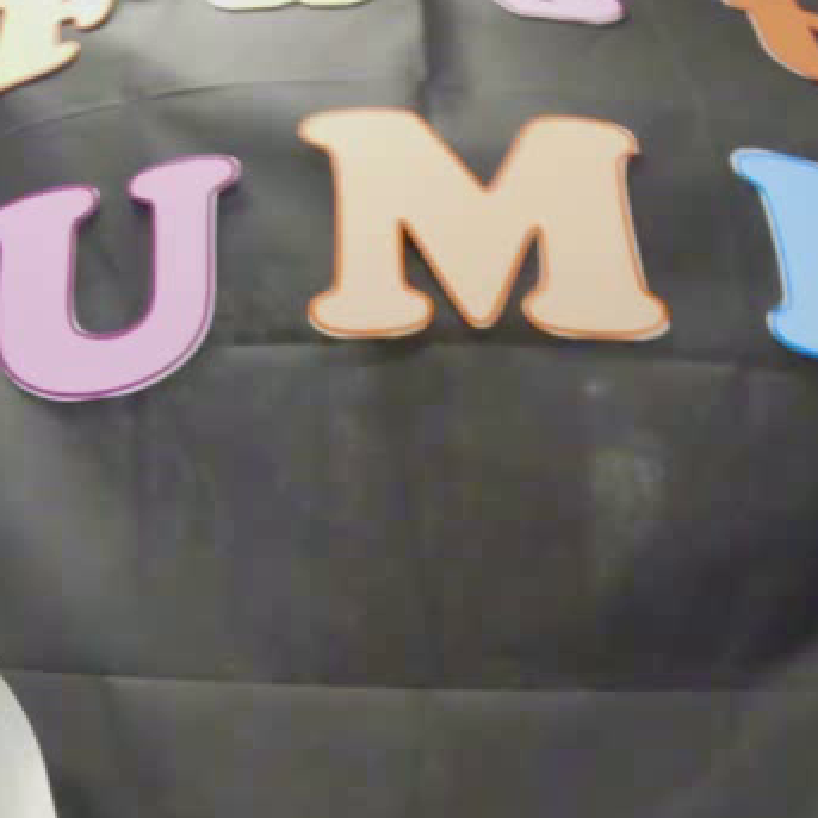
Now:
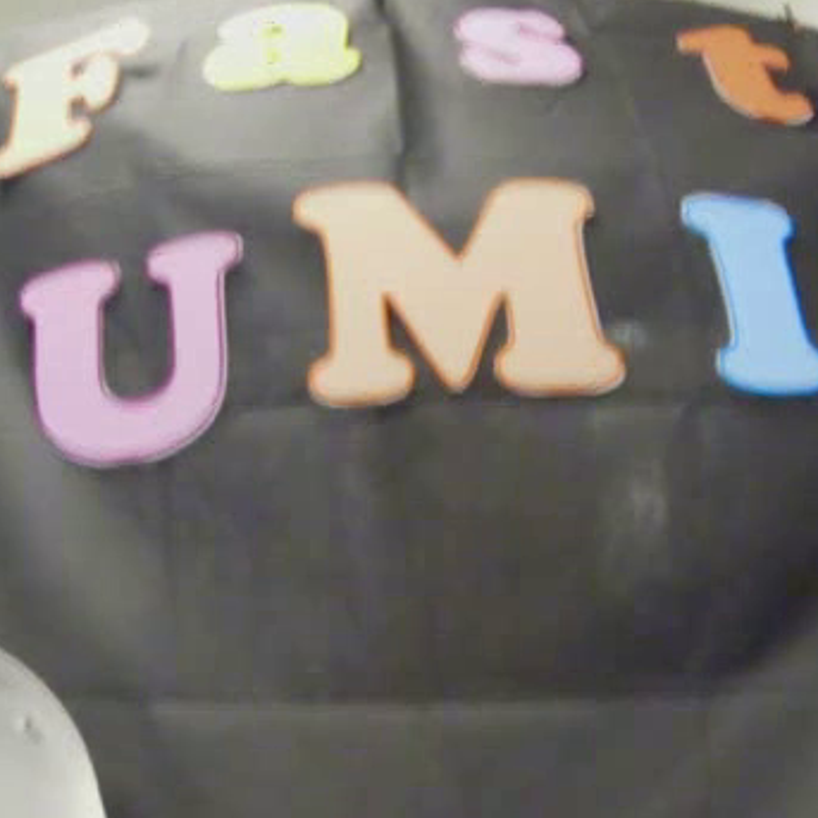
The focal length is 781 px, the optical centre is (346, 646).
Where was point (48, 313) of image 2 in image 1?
[17, 236]
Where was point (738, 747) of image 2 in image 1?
[768, 746]
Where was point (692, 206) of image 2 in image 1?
[742, 158]
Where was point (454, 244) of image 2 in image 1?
[481, 174]
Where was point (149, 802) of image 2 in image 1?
[107, 792]
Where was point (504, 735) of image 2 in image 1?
[513, 726]
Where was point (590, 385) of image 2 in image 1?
[629, 332]
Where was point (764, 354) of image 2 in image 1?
[817, 317]
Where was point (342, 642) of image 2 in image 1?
[332, 614]
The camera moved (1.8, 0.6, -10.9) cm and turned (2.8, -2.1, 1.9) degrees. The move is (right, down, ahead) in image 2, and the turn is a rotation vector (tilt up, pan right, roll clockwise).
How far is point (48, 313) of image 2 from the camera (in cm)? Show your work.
In image 1: (17, 236)
Lens distortion: too large to triangulate
Depth by eye: about 84.7 cm
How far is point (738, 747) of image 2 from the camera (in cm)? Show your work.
In image 1: (768, 746)
Lens distortion: too large to triangulate
Depth by eye: about 78.0 cm
